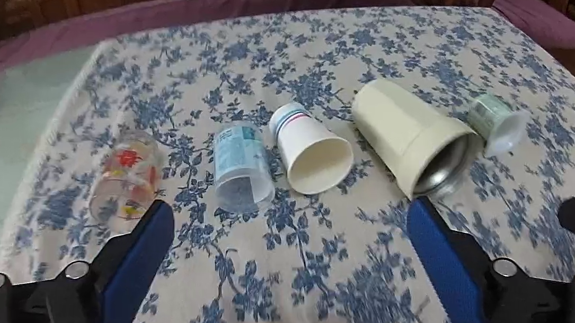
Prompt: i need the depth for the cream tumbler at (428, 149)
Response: Roughly 10.3 inches.

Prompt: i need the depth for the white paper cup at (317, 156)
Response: Roughly 12.7 inches.

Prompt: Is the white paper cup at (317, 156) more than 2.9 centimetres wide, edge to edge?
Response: Yes.

